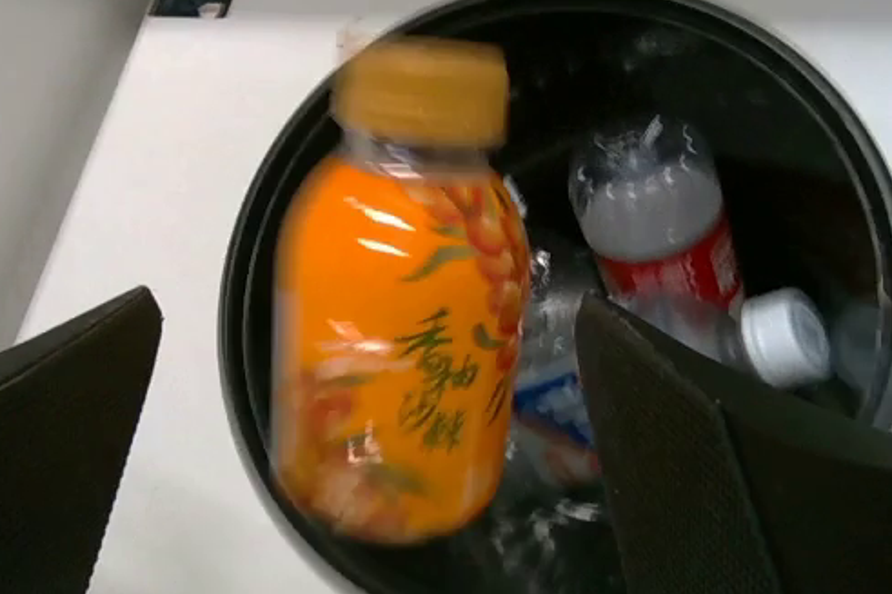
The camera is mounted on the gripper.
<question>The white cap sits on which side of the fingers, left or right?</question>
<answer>right</answer>
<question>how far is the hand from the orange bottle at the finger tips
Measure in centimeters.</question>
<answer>5.3</answer>
